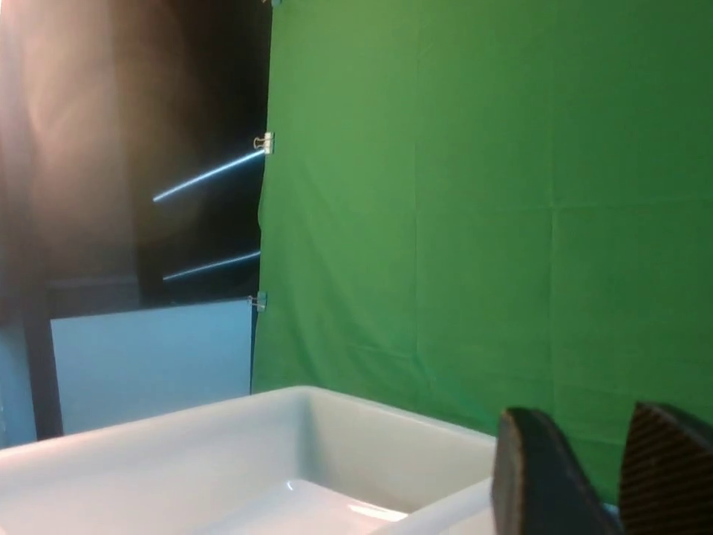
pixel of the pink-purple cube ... no pink-purple cube in this image
pixel x=574, y=93 z distance from camera ... 72 cm
pixel x=157, y=44 distance to camera ... 114 cm
